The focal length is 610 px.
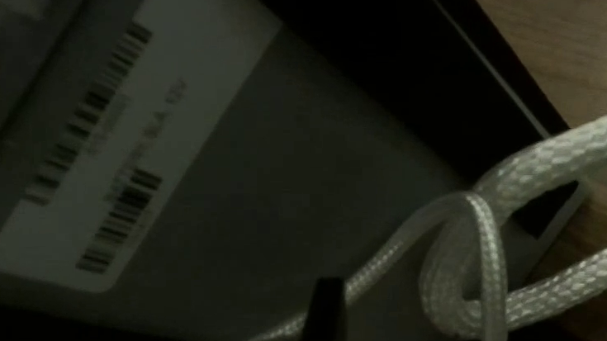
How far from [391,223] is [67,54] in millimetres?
101

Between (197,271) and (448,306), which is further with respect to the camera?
(448,306)

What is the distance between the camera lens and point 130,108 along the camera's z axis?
126 millimetres

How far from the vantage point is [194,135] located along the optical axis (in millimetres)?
135

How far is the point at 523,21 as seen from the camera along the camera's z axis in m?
0.297

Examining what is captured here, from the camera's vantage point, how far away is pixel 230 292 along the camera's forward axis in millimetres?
161

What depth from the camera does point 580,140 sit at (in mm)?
162

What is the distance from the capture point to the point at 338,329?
12.9 centimetres

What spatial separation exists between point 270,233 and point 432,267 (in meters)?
0.057

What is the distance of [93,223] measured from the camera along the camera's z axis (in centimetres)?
13.3

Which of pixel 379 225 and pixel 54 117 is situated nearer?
pixel 54 117

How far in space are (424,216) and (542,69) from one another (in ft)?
0.469

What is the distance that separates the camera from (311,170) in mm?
156

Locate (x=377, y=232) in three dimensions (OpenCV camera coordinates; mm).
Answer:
(22, 19, 180)

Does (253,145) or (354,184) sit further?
(354,184)

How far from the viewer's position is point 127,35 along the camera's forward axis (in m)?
0.119

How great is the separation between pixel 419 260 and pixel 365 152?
5.2cm

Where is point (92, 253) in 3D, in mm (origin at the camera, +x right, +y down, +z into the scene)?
(-44, 18, 136)

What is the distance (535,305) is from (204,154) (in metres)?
0.139

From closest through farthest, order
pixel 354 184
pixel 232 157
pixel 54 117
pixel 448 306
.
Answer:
pixel 54 117
pixel 232 157
pixel 354 184
pixel 448 306

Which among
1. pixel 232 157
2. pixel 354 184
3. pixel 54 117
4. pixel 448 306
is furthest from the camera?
pixel 448 306

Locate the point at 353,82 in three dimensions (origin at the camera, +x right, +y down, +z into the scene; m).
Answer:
(0.012, -0.021, 0.148)
